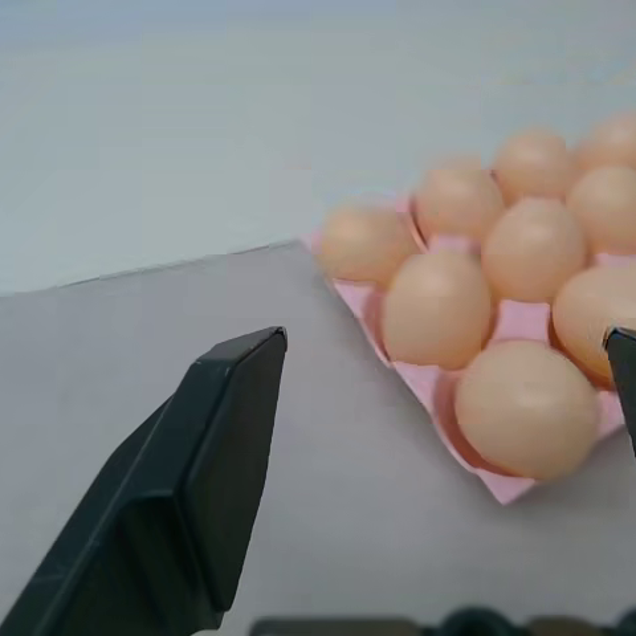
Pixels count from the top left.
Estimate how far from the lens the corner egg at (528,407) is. Roughly 150 millimetres.
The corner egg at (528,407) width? I'd estimate 44 millimetres.
